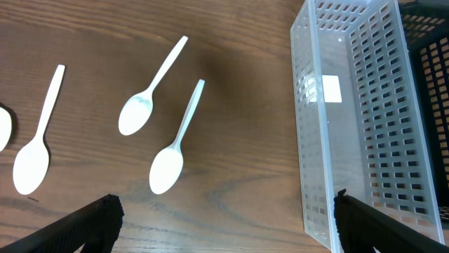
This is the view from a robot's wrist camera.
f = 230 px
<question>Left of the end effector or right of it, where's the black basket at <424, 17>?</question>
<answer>Right</answer>
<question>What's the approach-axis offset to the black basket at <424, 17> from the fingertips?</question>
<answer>31.2 centimetres</answer>
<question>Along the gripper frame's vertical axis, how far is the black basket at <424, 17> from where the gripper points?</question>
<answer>7.1 centimetres up</answer>
